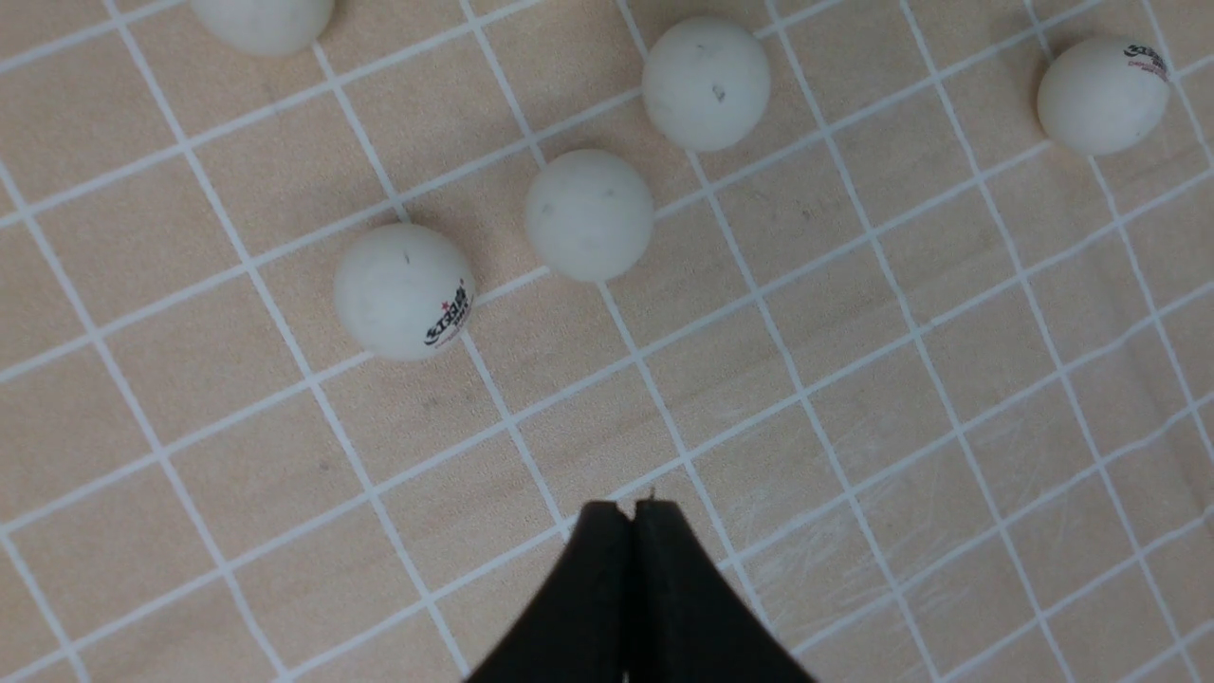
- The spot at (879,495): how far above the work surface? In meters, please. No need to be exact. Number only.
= 0.00
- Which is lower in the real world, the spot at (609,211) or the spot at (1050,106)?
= spot at (1050,106)
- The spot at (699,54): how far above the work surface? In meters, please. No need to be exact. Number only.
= 0.04
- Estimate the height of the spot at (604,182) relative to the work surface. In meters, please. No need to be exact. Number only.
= 0.04
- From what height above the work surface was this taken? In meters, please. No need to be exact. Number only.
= 0.28
